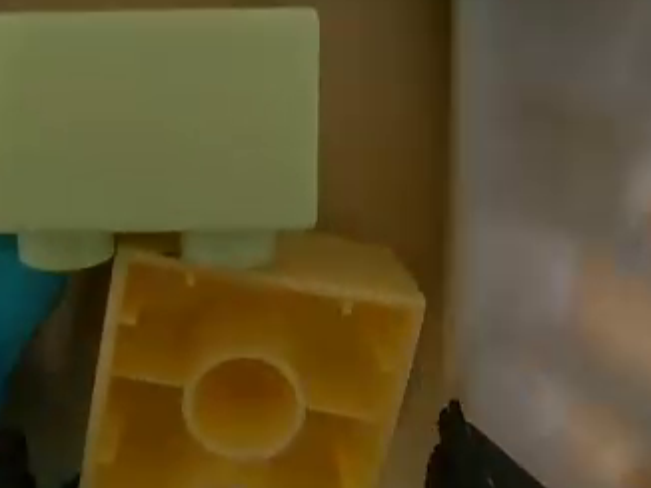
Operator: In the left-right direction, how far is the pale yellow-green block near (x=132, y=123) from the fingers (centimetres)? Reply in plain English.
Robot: The left-right offset of the pale yellow-green block near (x=132, y=123) with respect to the end effector is 0.8 centimetres left.
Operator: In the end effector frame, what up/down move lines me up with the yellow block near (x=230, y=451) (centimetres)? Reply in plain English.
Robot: Seen from the wrist camera, the yellow block near (x=230, y=451) sits off the gripper axis vertically, at 1.2 centimetres up.
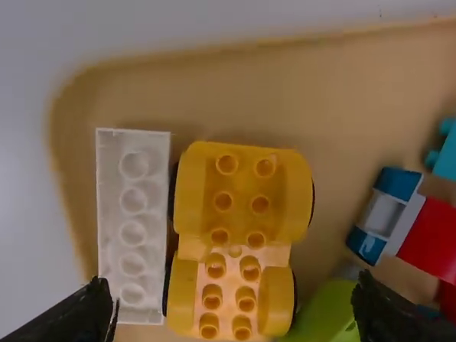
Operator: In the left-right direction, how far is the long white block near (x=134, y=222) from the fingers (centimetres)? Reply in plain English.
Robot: The left-right offset of the long white block near (x=134, y=222) with respect to the end effector is 4.3 centimetres left.
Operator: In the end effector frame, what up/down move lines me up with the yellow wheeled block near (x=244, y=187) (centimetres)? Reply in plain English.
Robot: Seen from the wrist camera, the yellow wheeled block near (x=244, y=187) sits off the gripper axis vertically, at 1.6 centimetres up.
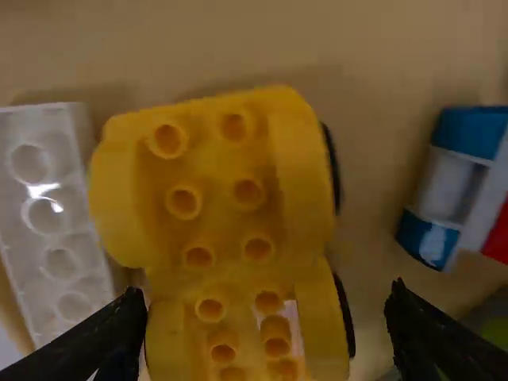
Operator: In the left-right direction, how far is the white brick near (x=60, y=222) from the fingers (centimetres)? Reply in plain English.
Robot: The left-right offset of the white brick near (x=60, y=222) with respect to the end effector is 5.9 centimetres left.
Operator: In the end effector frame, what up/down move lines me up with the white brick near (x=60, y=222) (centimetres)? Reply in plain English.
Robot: Seen from the wrist camera, the white brick near (x=60, y=222) sits off the gripper axis vertically, at 2.5 centimetres up.
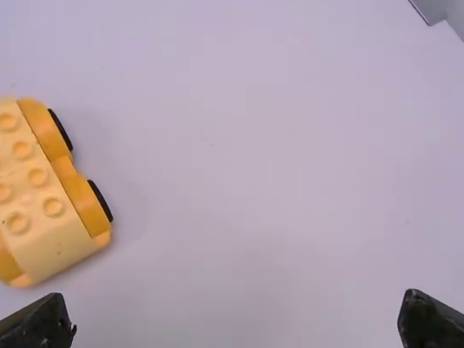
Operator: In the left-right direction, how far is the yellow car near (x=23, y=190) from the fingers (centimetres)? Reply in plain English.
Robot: The left-right offset of the yellow car near (x=23, y=190) with respect to the end effector is 9.7 centimetres left.
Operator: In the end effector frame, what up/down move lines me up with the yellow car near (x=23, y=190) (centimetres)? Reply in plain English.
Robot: Seen from the wrist camera, the yellow car near (x=23, y=190) sits off the gripper axis vertically, at 0.3 centimetres up.
